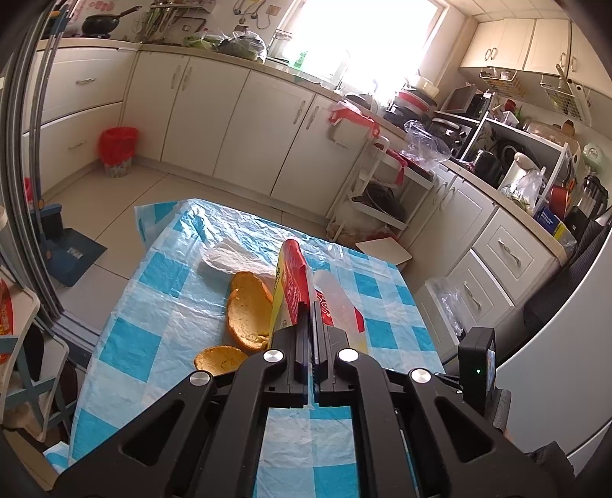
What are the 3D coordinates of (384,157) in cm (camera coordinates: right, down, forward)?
(37.6, -43.3, 100.9)

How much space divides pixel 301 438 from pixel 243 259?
0.837ft

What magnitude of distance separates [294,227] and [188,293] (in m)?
1.133

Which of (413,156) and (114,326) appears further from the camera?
(413,156)

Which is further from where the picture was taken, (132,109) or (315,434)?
(132,109)

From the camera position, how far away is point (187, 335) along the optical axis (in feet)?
0.723

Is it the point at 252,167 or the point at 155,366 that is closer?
the point at 155,366

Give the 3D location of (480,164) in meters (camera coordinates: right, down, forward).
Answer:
(0.979, -0.468, 0.974)

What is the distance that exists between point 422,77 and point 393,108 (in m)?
0.354

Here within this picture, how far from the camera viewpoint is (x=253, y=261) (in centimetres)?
34.9

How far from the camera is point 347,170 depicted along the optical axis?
4.226 feet

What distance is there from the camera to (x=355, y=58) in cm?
128.0

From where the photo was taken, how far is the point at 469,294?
74.5 centimetres

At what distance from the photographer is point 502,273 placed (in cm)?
62.5

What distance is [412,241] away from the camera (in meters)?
1.182

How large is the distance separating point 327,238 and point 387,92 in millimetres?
1220

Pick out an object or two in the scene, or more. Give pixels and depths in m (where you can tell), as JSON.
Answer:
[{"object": "blue dustpan", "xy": [73, 253]}, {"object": "red-lined waste bin", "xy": [118, 151], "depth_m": 0.900}, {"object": "white shelf trolley", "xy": [382, 212], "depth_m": 1.182}, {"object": "tissue", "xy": [230, 257], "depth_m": 0.331}]

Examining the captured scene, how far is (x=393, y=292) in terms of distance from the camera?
1.519 feet
